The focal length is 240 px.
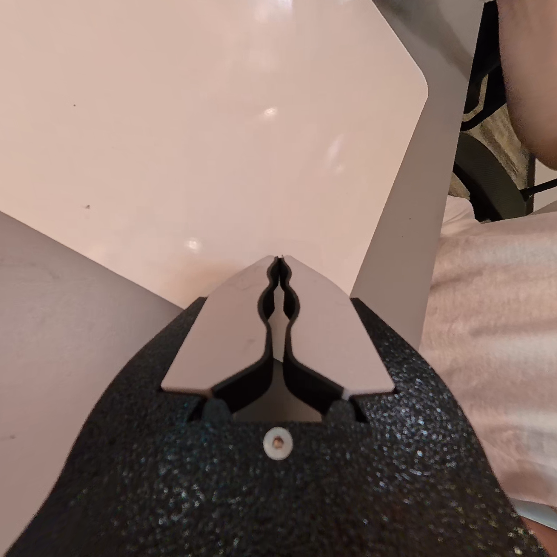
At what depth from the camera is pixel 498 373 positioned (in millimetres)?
210

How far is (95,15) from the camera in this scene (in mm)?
118

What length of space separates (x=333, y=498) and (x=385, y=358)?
39mm

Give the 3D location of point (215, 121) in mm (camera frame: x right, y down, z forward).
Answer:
(-37, -92, 141)

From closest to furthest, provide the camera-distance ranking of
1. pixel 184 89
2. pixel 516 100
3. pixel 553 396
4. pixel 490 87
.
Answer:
pixel 184 89, pixel 553 396, pixel 516 100, pixel 490 87

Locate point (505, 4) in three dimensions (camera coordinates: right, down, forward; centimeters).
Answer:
(24.4, -29.5, 25.8)

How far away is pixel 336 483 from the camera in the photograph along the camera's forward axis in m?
0.044

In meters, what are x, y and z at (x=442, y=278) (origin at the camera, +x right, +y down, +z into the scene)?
(0.176, 0.000, 0.257)

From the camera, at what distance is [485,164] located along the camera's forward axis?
0.410 m

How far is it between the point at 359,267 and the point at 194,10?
190mm

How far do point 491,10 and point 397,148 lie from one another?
727mm

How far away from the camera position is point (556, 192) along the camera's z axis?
2.157 m

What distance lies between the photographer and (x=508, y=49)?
0.916ft

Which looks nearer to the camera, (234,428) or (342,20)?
(234,428)

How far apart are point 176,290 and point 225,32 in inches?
6.41

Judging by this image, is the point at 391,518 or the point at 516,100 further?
the point at 516,100

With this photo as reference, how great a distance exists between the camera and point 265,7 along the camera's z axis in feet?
0.548

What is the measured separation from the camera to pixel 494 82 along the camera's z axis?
81.0 centimetres

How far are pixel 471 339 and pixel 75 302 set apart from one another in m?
0.297

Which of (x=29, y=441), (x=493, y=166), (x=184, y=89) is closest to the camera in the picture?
(x=29, y=441)

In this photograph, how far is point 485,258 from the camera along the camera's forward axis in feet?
0.813

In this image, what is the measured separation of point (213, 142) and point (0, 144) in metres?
0.089

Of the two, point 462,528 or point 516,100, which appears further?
point 516,100
